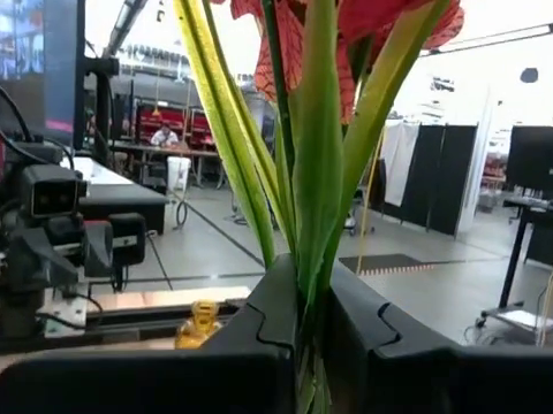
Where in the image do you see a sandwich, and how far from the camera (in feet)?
I don't see the sandwich anywhere in the frame.
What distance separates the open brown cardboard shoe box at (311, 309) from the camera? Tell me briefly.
I don't see any open brown cardboard shoe box in this image.
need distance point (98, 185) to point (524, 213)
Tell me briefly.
The distance is about 9.1 feet.
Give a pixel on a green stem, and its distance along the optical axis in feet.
(317, 197), 0.3 feet
